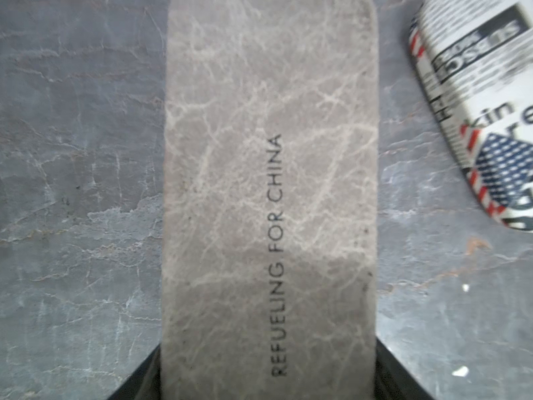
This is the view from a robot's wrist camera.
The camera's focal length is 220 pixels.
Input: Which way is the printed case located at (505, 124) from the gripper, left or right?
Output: right
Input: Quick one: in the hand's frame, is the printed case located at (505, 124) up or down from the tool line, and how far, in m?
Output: up: 0.067 metres
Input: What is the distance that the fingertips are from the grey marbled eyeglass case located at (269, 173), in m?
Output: 0.065 metres
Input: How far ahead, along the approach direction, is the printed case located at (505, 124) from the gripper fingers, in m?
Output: 0.080 metres
